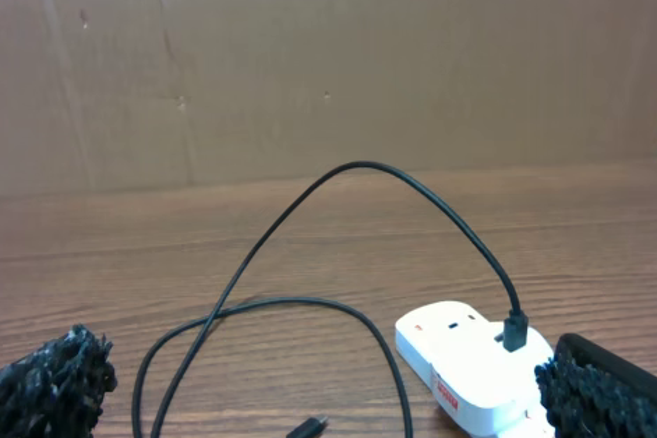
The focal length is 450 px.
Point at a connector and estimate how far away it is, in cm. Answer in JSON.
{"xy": [515, 322], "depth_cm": 25.4}
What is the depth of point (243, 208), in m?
0.553
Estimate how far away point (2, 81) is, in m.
0.572
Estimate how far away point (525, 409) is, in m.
0.242
